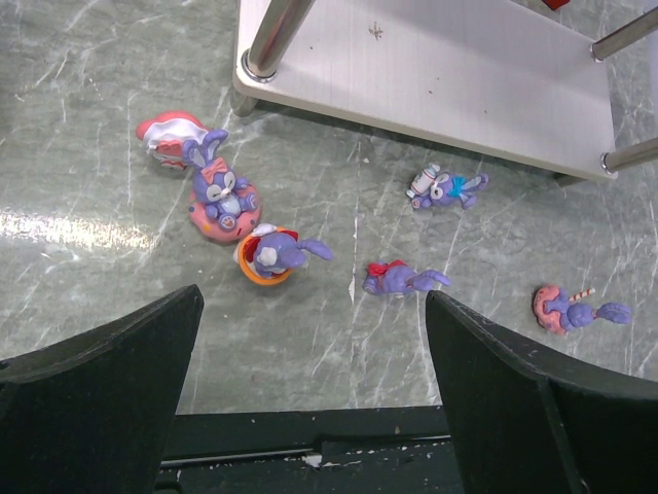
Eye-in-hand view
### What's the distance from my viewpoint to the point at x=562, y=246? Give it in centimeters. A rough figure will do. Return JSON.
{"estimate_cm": 55}

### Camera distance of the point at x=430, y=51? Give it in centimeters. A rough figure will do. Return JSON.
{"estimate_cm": 41}

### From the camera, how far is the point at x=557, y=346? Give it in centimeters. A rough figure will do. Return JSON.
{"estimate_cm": 52}

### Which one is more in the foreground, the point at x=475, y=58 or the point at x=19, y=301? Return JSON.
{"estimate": "point at x=19, y=301"}

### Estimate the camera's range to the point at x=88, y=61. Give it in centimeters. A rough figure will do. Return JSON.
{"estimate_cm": 33}

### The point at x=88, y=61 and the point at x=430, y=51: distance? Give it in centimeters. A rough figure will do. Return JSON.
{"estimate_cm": 32}

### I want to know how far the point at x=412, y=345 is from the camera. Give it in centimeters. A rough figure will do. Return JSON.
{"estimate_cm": 43}

